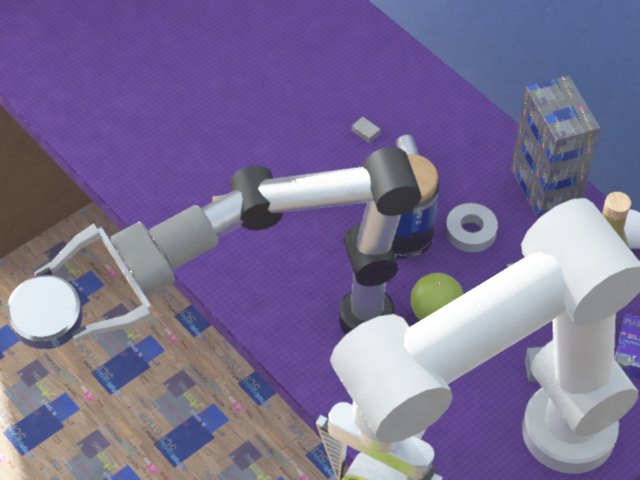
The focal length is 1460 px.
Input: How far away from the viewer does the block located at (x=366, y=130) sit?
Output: 7.0 ft
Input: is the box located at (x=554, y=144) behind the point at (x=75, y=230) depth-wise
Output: nope
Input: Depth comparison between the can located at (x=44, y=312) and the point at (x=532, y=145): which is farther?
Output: the point at (x=532, y=145)
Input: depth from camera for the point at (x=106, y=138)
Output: 7.0 ft
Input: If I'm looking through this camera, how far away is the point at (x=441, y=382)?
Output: 4.8 ft
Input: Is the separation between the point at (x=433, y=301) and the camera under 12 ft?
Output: yep
